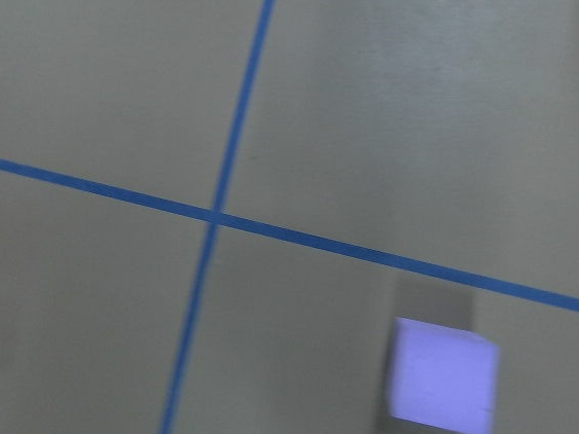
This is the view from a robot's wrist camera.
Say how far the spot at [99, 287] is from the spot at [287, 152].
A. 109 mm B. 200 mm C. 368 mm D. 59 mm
B. 200 mm
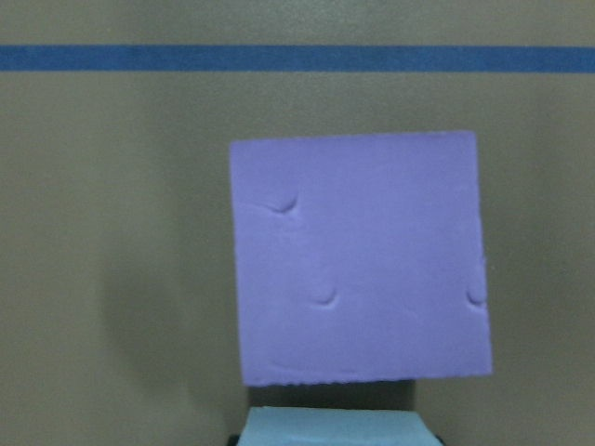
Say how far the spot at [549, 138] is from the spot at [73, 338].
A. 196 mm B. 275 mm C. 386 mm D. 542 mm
A. 196 mm
